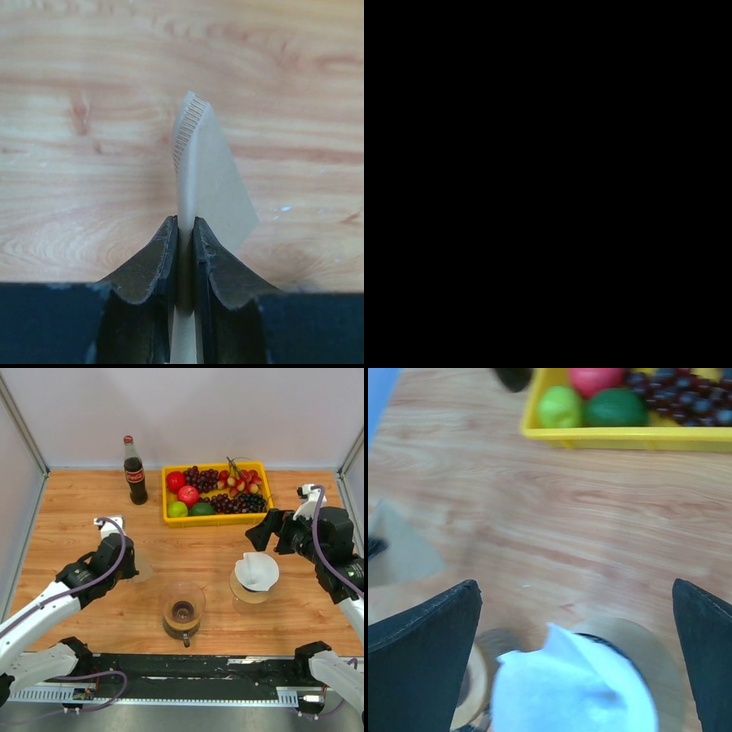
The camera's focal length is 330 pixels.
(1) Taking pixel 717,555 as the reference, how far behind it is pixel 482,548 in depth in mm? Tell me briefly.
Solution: Approximately 171 millimetres.
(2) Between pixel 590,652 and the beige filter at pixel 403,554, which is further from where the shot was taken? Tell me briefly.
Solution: Probably the beige filter at pixel 403,554.
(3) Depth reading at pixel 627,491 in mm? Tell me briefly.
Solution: Pixel 627,491 sits about 442 millimetres away.
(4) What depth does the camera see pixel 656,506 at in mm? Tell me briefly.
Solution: I'd say 418 millimetres.
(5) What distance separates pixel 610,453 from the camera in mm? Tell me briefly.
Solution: 468 millimetres or so.
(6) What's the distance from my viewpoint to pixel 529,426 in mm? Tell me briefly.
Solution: Around 477 millimetres.
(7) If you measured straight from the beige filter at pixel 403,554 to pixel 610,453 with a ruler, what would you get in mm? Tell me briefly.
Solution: ~308 millimetres
